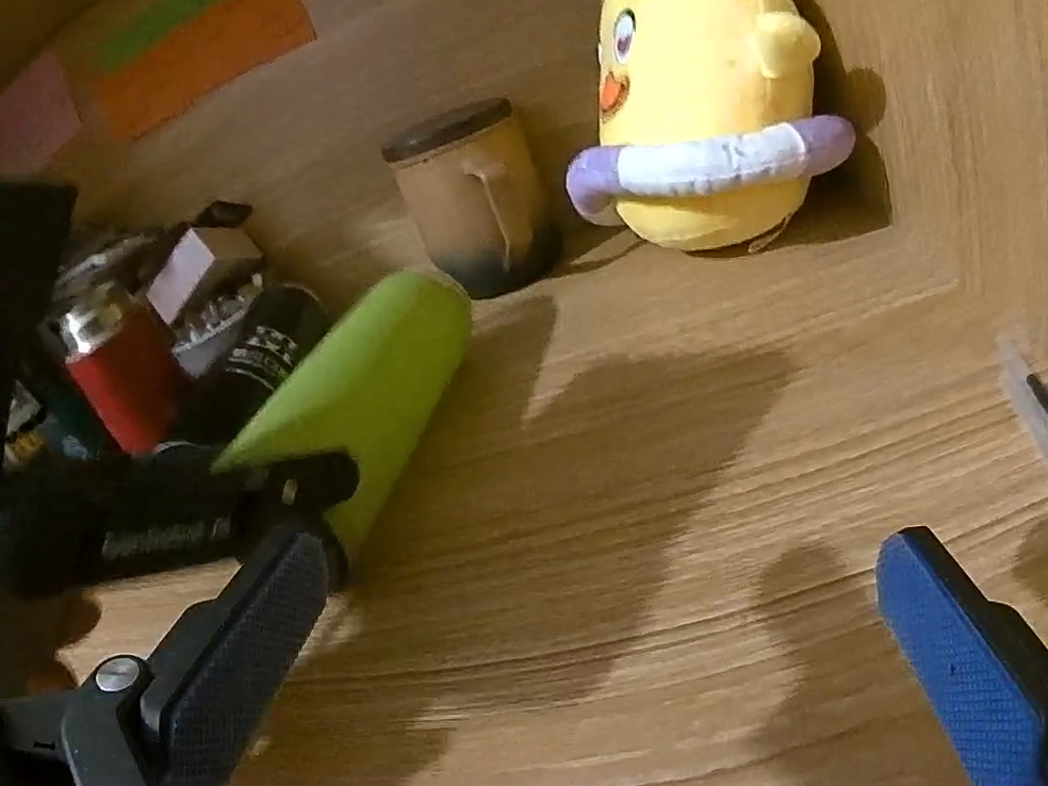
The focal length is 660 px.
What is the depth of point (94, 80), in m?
0.401
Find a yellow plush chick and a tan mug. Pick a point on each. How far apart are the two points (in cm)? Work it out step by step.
Yellow plush chick: at (707, 49), depth ≈ 29.4 cm
Tan mug: at (464, 169), depth ≈ 37.6 cm
Offset across the image ≈ 13.9 cm
Depth offset = 37.6 - 29.4 = 8.2 cm
Total distance = √(offset across the image² + depth offset²) = √(13.9² + 8.2²) = 16.1 cm
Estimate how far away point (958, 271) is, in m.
0.272
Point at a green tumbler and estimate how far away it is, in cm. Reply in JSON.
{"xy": [364, 395], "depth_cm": 26.7}
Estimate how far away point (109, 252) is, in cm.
38.7
